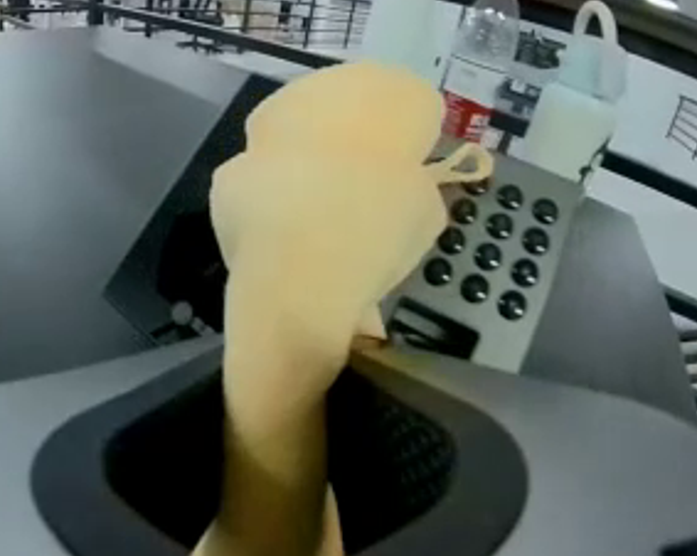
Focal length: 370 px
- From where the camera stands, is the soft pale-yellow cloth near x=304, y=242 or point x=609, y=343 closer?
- It's the soft pale-yellow cloth near x=304, y=242.
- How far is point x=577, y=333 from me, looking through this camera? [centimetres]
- 26.9 cm or so.
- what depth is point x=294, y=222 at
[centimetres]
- Around 9.6 cm.
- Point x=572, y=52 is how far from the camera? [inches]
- The depth is 11.9 in.
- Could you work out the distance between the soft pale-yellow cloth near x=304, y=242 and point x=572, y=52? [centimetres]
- 37.3 cm
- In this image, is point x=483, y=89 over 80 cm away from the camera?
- no
